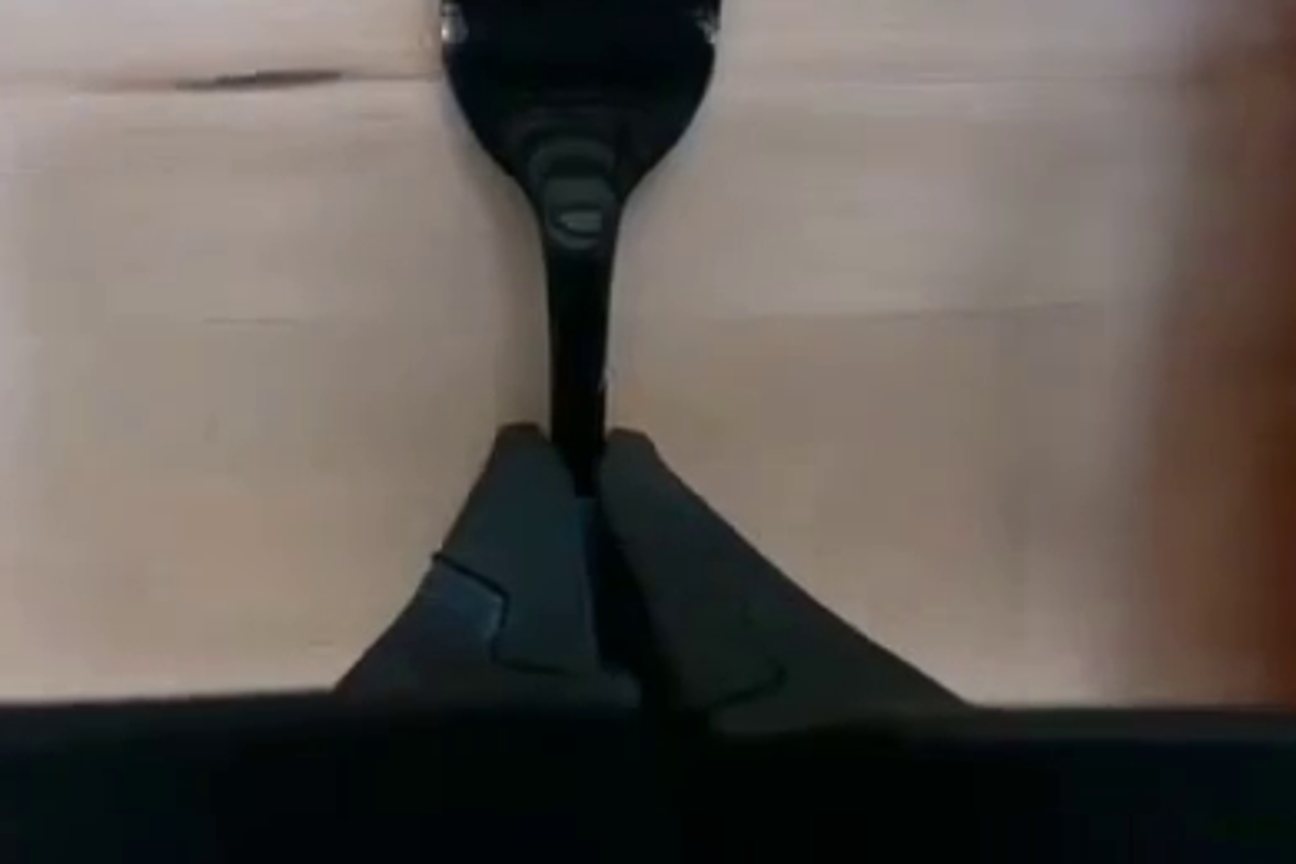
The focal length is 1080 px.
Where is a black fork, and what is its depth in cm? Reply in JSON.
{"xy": [579, 11], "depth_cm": 9.9}
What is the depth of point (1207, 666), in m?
0.12
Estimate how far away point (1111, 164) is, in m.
0.11
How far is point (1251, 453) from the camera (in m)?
0.11
